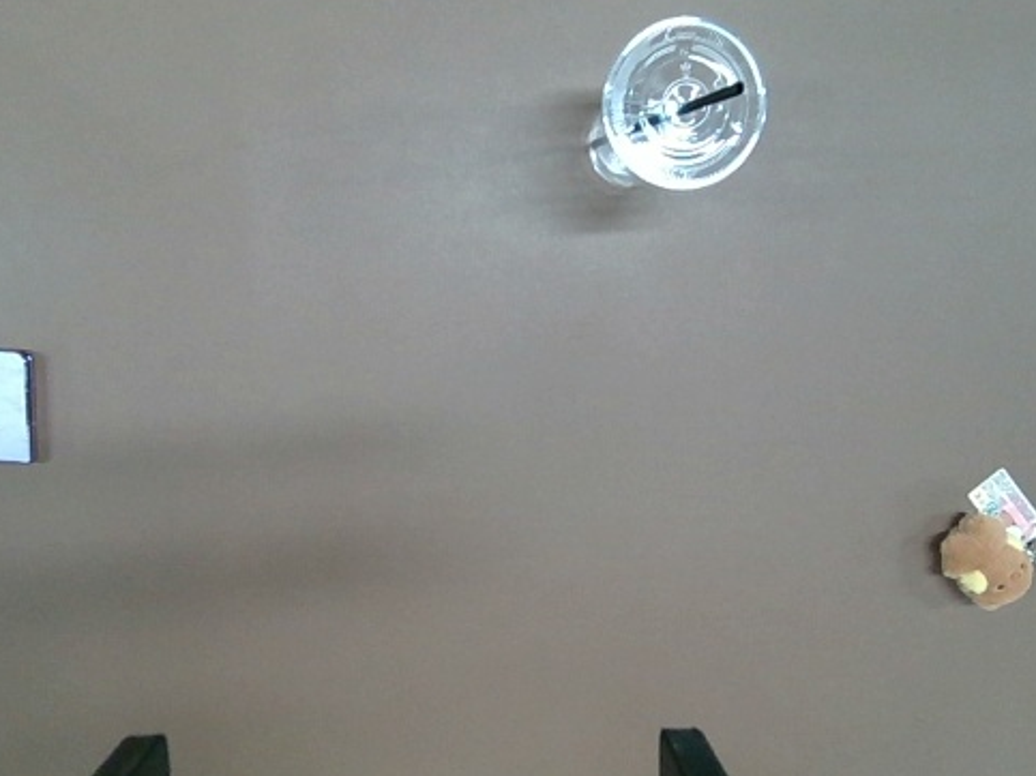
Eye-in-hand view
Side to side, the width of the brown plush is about 0.073 metres.
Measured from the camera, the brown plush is 0.664 metres away.
